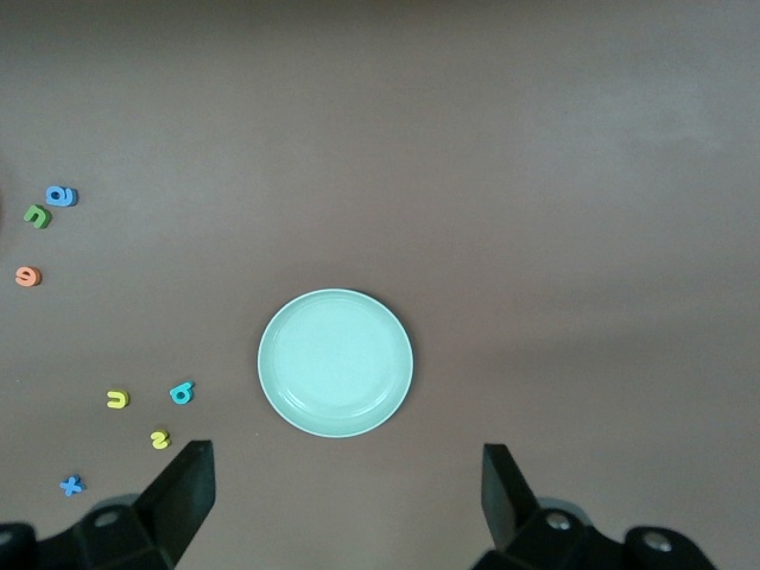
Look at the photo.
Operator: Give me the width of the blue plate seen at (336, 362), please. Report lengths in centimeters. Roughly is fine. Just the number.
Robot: 20
